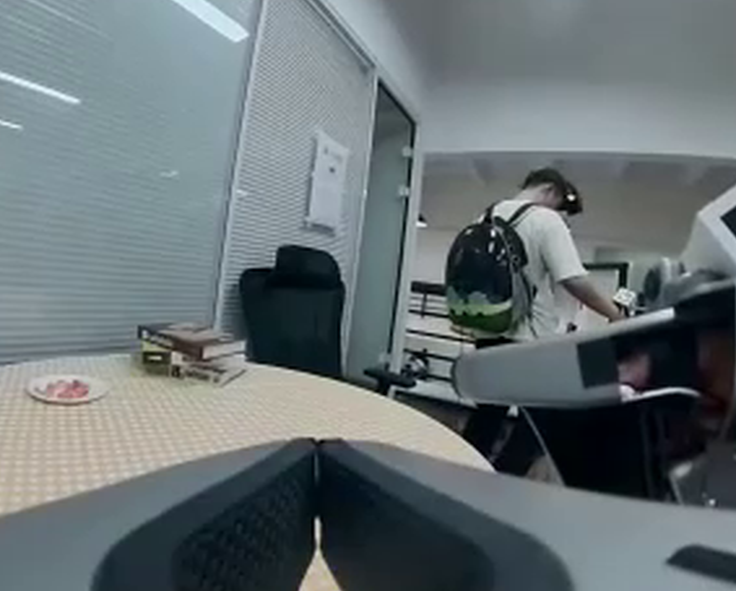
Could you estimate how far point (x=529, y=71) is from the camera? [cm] I'd estimate 297.0 cm.
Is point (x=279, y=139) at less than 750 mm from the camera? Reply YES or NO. NO.
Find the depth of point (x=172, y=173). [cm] 111.5 cm from the camera.
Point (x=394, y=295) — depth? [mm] Point (x=394, y=295) sits about 3214 mm away.
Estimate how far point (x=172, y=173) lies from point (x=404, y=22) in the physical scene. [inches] It's about 98.1 in.
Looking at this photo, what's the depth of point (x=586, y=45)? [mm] Roughly 2809 mm from the viewpoint.
